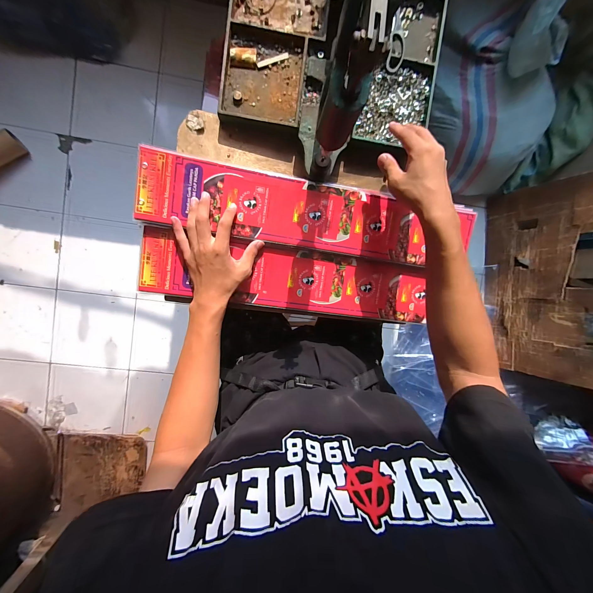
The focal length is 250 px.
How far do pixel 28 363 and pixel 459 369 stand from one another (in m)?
1.726

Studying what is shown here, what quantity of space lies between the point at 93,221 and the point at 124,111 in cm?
51.5

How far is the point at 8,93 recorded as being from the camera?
111.4 cm

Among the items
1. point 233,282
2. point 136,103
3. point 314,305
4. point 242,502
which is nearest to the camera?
point 242,502

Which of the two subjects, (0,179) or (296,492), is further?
(0,179)

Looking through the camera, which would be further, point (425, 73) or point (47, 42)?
point (47, 42)

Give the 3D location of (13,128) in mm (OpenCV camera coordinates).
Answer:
(-1215, -721, 1093)

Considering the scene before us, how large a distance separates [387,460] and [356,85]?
34.1 cm

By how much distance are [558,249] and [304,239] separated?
1239 mm

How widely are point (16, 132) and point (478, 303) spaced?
1776 millimetres

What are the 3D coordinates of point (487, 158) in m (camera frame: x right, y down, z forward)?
(0.752, -0.542, 0.998)

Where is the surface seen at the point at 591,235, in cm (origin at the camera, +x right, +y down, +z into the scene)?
(117.8, -24.5, 101.5)

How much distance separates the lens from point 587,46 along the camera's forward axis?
1.067 metres

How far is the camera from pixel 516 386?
1.274 m

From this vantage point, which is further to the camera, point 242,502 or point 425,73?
point 425,73

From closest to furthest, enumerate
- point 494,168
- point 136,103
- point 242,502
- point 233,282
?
1. point 242,502
2. point 233,282
3. point 494,168
4. point 136,103

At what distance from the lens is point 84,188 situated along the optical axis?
1155 mm

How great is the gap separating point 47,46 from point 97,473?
1.899 metres

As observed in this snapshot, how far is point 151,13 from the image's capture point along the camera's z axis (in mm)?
1069

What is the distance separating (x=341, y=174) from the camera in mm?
469

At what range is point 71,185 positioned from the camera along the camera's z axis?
1145mm

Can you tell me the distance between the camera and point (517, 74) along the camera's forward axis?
0.855 meters

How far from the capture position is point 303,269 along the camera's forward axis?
46.1 cm
